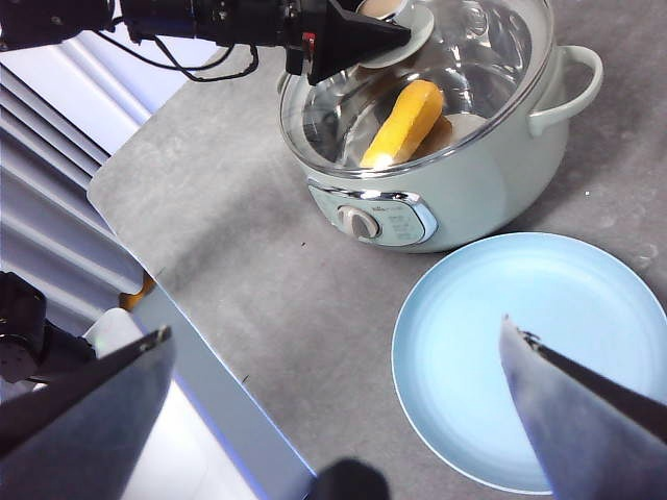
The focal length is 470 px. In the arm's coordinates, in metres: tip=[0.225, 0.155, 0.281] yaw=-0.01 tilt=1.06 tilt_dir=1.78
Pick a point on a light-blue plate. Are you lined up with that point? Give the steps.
Light-blue plate: at (566, 292)
Spot straight below the gripper: (477, 499)
Error right in the image ≈ 0.097 m
Error up in the image ≈ 0.141 m
Image right, in the arm's axes = (cos(yaw), sin(yaw)) = (cos(-0.01), sin(-0.01)) = (1.000, -0.010)
Image up, in the arm's axes = (-sin(yaw), cos(yaw)) = (0.010, 1.000)
Move = error right × image right + error up × image up = 0.097 × (1.000, -0.010) + 0.141 × (0.010, 1.000) = (0.098, 0.140) m
Target = tip + move = (0.225, 0.155) + (0.098, 0.140) = (0.323, 0.295) m
Length of the move = √(0.098² + 0.140²) = 0.171 m
Lined up (within 0.02 m)? 0.171 ≥ 0.02, so no
